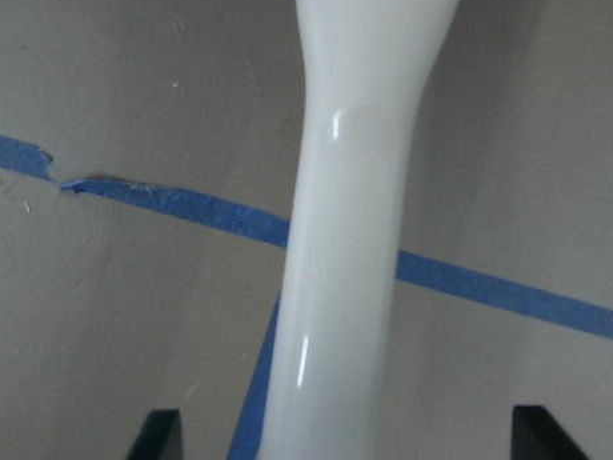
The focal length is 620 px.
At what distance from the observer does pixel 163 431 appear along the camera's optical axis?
0.450 ft

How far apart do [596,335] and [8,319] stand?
193 mm

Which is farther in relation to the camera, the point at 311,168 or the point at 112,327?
the point at 112,327

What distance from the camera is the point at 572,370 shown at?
0.684 feet

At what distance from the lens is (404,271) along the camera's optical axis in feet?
0.647

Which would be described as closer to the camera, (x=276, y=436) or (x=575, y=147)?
(x=276, y=436)

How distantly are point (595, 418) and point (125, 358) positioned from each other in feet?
0.528

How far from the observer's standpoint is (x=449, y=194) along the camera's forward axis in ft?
0.620

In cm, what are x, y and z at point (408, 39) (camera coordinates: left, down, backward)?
(-2.0, -3.8, -12.1)

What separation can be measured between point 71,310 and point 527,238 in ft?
0.486

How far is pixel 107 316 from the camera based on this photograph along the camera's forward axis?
0.203 m

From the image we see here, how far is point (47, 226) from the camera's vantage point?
0.193 meters

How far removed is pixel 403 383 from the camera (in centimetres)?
21.0

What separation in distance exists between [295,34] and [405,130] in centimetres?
6.3

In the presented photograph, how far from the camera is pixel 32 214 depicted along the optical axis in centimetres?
19.2

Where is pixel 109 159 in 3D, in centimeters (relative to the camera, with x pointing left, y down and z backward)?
(6.0, -2.1, -18.6)

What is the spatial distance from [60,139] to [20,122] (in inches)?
0.50

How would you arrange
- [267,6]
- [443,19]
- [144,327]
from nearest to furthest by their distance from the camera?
[443,19] < [267,6] < [144,327]

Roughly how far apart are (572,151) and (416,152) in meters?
0.047

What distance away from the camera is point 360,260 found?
0.128 m

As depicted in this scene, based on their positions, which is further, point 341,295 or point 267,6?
point 267,6

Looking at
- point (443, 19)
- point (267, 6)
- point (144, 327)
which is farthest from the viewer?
point (144, 327)

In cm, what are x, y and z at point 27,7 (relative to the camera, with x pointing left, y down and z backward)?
(8.0, -6.3, -17.2)
